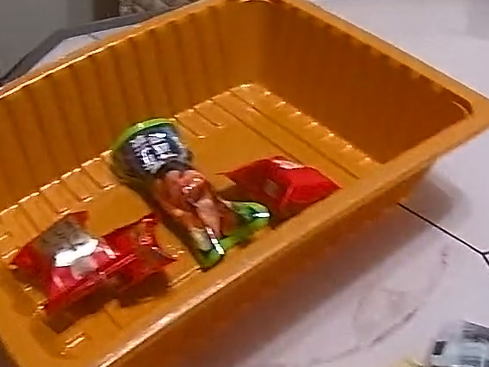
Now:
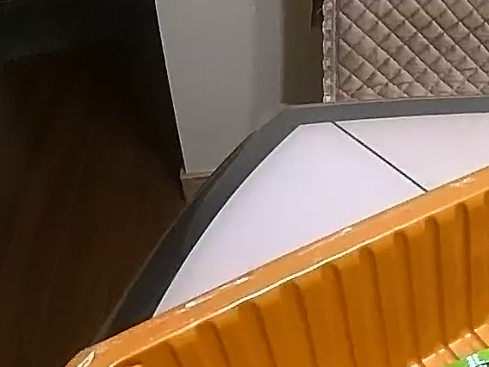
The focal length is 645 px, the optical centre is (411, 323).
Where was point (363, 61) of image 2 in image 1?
hidden
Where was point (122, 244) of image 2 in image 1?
out of view
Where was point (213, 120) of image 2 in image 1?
hidden
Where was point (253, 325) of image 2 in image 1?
[6, 113]
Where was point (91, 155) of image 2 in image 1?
out of view
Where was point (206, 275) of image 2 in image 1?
out of view
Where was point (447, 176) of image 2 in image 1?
hidden
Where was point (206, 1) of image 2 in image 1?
out of view
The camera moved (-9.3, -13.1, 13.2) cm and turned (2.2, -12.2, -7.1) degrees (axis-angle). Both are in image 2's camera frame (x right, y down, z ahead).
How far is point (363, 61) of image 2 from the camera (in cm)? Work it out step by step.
Match in image 1: hidden, so can't triangulate
Depth by eye ~ 95.1 cm
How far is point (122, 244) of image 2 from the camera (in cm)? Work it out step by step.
Match in image 1: out of view, so can't triangulate
Depth by eye ~ 129.9 cm
